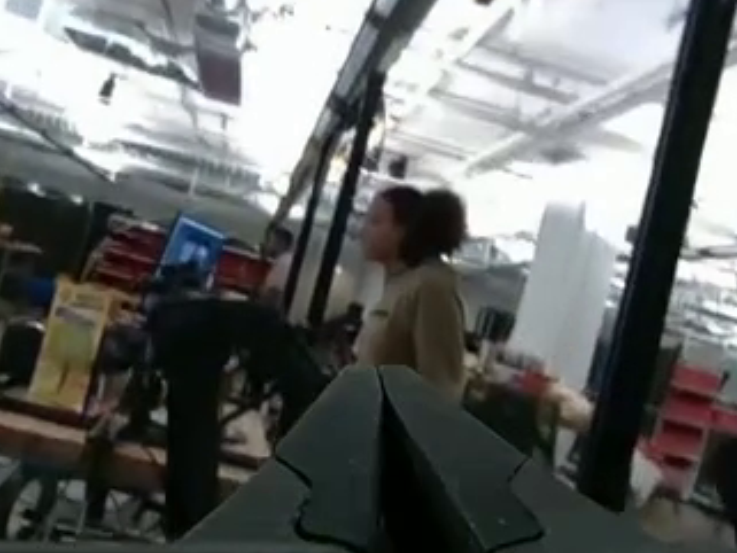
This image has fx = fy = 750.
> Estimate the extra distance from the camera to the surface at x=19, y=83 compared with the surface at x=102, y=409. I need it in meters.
Looks like 3.57 meters.
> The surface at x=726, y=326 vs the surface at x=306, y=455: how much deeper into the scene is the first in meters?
Something like 5.58 meters.
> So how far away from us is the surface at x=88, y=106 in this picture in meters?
The camera is 5.68 meters from the surface at x=88, y=106.
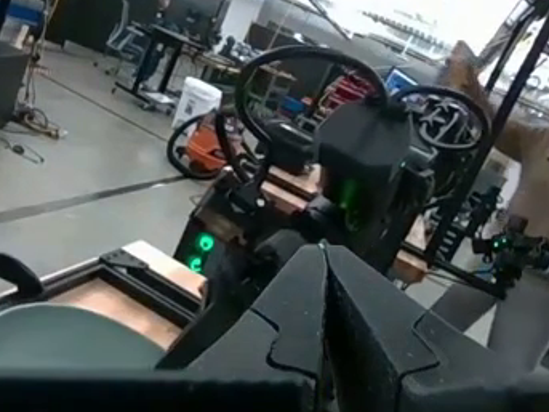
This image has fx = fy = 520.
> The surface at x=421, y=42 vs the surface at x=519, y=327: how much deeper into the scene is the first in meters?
Something like 3.43 meters.
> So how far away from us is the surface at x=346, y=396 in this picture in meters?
The camera is 0.09 meters from the surface at x=346, y=396.
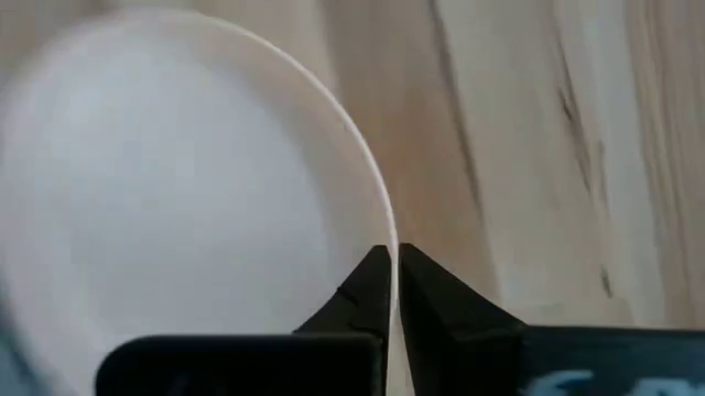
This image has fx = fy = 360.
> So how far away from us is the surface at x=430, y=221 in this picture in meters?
The camera is 0.14 meters from the surface at x=430, y=221.
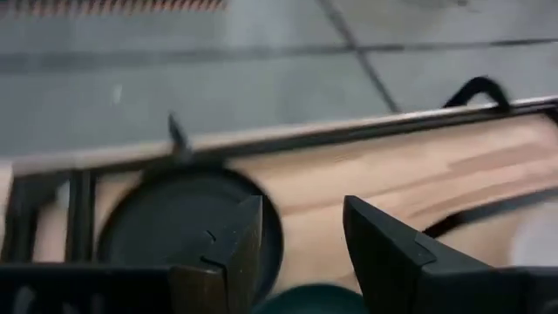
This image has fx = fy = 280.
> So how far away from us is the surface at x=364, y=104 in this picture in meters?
The camera is 1.88 meters from the surface at x=364, y=104.
